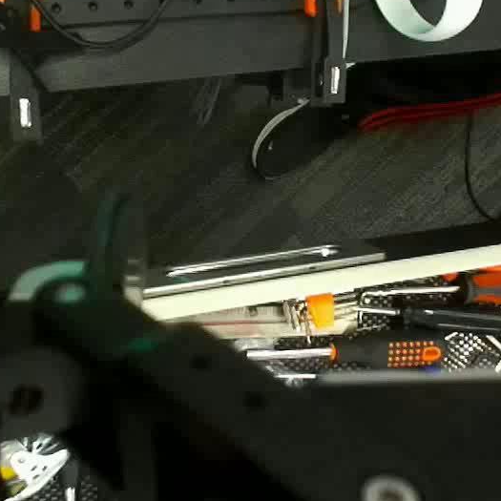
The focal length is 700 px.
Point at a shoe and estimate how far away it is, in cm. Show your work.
Location: (300, 132)
Edge pixels: (251, 161), (342, 110)
Size in pixels = √((342 − 251)² + (161 − 110)²) = 104 px
Physical size ≈ 21.9 cm
Distance from the camera = focal length × physical size ÷ size in pixels = 700 × 21.9 ÷ 104 = 147.4 cm
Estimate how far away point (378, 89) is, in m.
1.335
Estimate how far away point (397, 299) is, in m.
0.671
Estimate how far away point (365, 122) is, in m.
1.389
